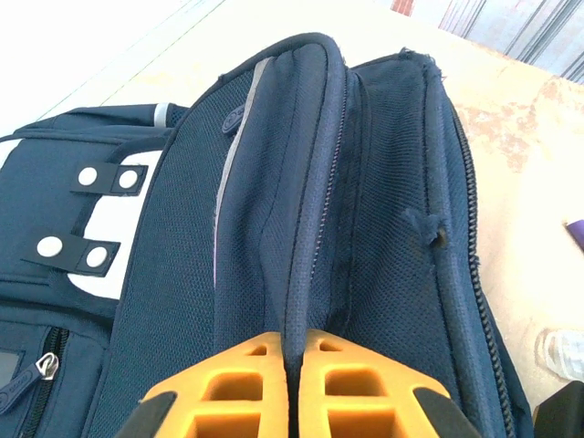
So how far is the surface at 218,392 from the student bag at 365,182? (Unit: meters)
0.076
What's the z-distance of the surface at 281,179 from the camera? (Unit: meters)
0.112
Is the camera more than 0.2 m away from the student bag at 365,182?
no
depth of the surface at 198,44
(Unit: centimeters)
48.0
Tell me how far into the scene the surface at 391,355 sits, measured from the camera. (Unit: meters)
0.091
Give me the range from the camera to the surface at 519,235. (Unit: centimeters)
37.9
